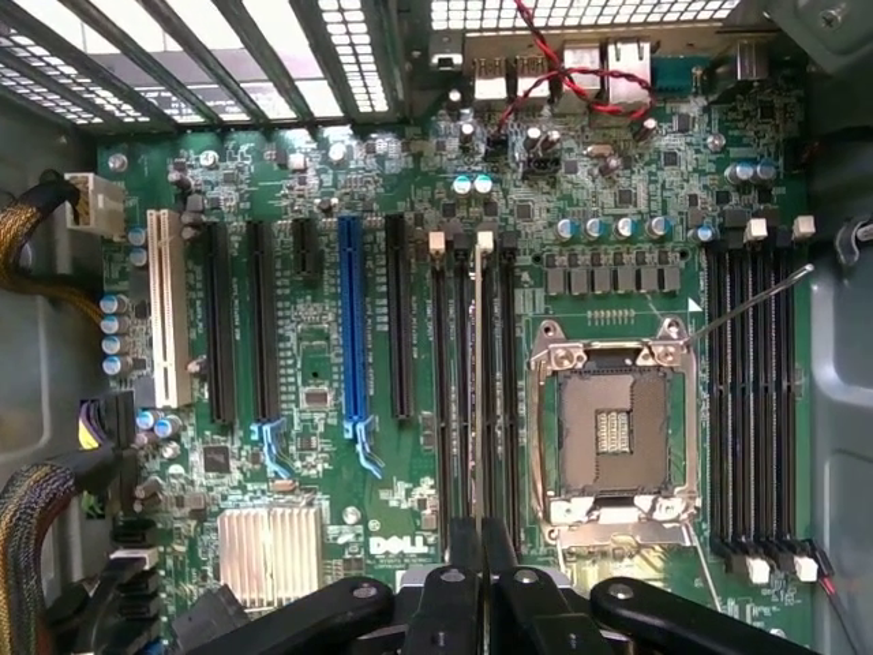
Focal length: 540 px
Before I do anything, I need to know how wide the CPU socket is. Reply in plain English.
It's about 78 mm across.

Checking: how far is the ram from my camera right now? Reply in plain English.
The ram sits about 244 mm away.

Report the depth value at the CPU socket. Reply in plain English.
The depth is 245 mm.

